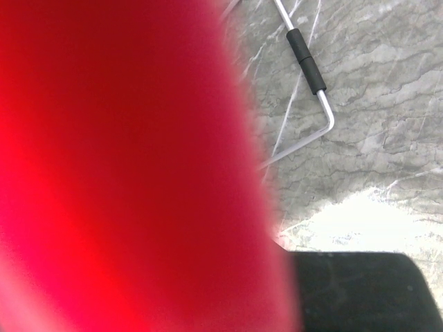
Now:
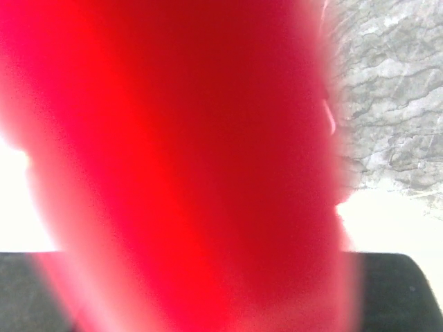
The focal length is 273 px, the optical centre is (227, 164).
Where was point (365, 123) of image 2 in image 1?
[360, 108]
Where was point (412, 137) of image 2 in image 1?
[404, 119]
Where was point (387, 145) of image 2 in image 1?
[380, 129]
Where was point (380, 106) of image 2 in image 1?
[374, 91]
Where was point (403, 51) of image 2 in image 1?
[396, 37]
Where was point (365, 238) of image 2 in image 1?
[359, 221]
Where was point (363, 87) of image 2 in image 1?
[358, 73]
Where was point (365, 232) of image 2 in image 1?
[359, 216]
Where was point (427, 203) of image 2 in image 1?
[419, 184]
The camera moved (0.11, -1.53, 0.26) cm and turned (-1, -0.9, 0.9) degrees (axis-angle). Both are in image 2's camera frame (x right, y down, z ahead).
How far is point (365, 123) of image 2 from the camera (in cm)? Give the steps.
Same point in image 1: (360, 108)
Lens distortion: small
Without the rotation = (360, 108) rotated by (1, 0.9, -0.9) degrees = (365, 100)
Disparity in y = 100 - 123 = -23 px
Pixels from centre = 100 - 164 = -64 px
Depth = (focal length * move down - pixels from centre * move ahead) / disparity = (273 * (-1.53) - (-64) * 0.26) / (-23) = (-417.69 - (-16.64)) / (-23) = -401.05 / (-23) = 17.4 cm
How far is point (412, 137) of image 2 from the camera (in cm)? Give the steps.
Same point in image 1: (404, 119)
Lens distortion: small
Without the rotation = (404, 119) rotated by (1, 0.9, -0.9) degrees = (410, 111)
Disparity in y = 111 - 137 = -26 px
Pixels from centre = 111 - 164 = -53 px
Depth = (focal length * move down - pixels from centre * move ahead) / disparity = (273 * (-1.53) - (-53) * 0.26) / (-26) = (-417.69 - (-13.78)) / (-26) = -403.91 / (-26) = 15.5 cm
